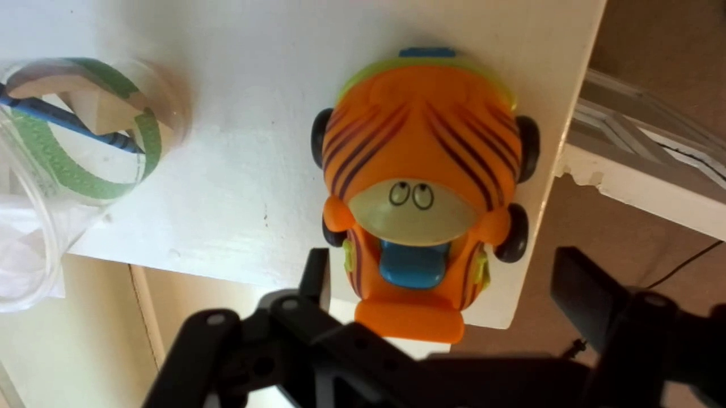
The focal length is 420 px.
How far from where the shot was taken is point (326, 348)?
0.296 feet

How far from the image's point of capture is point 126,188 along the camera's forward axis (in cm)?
20.1

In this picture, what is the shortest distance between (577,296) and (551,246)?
1.384m

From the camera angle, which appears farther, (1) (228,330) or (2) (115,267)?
(2) (115,267)

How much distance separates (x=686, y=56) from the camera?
1078 mm

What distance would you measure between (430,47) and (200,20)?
0.359ft

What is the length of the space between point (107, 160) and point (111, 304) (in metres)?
0.442

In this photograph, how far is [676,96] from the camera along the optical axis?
1.126 metres

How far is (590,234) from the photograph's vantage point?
1.354 metres

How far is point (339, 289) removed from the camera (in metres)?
0.256

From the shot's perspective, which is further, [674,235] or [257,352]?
[674,235]

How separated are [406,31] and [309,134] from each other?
0.225 ft

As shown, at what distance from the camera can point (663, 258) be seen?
4.428 ft

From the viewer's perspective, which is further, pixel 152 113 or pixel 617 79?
pixel 617 79

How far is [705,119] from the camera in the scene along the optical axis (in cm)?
113.6

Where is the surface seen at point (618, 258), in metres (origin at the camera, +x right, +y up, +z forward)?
(0.832, -0.168, 1.374)

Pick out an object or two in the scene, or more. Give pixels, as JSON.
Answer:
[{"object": "clear plastic container", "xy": [71, 210]}]

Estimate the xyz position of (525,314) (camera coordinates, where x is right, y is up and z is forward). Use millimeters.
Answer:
(600, -405, 1568)
